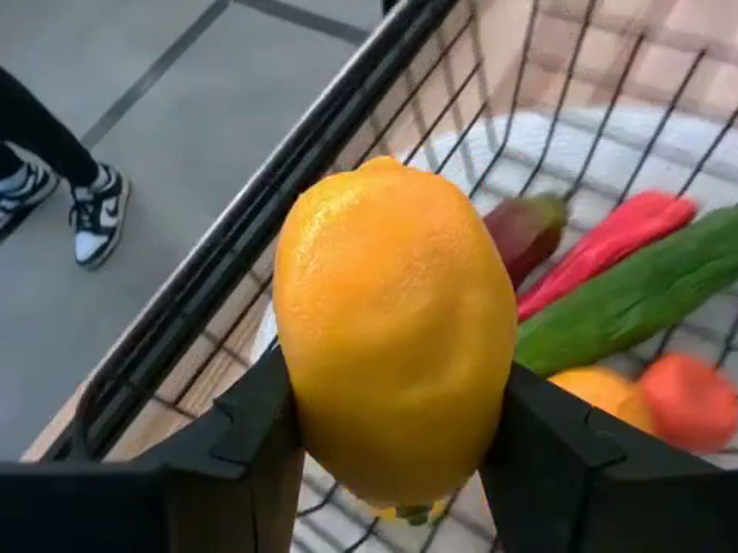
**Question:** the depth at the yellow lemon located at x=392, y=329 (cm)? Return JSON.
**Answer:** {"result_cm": 7.6}

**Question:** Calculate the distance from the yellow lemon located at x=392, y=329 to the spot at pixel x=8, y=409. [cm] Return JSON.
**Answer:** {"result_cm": 150.5}

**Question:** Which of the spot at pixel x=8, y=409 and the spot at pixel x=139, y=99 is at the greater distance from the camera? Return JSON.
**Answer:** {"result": "spot at pixel x=139, y=99"}

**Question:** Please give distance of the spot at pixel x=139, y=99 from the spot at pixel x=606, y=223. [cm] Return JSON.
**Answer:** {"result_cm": 167.8}

